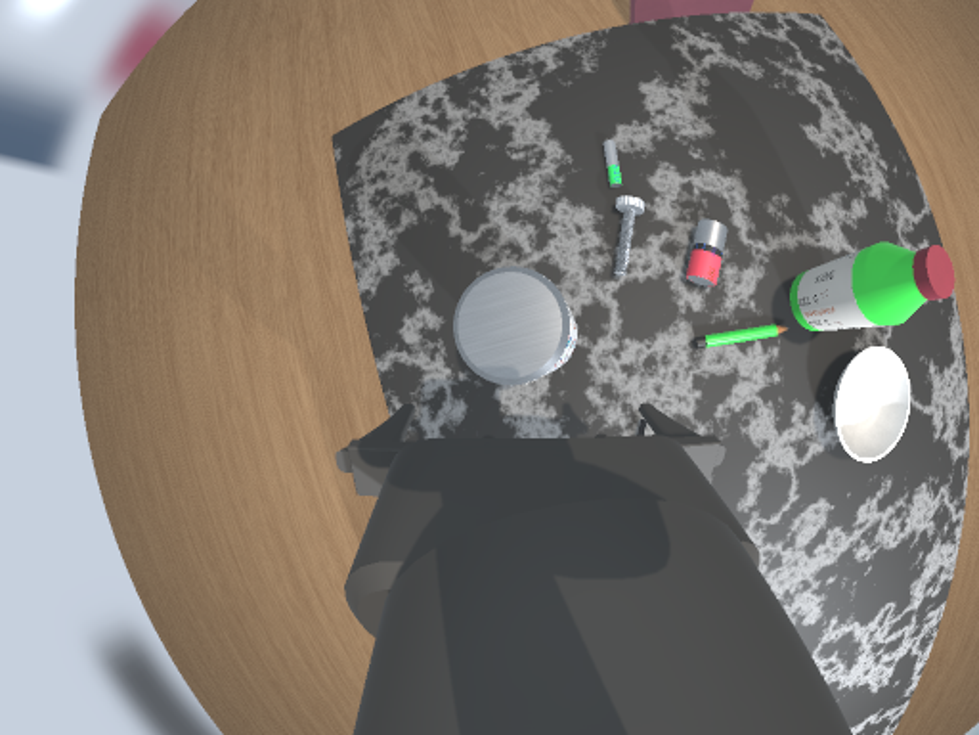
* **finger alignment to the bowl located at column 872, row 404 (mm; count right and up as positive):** [+344, -43]
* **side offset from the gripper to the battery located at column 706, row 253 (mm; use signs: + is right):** +152
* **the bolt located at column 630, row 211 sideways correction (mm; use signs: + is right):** +96
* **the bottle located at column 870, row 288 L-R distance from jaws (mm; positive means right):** +218
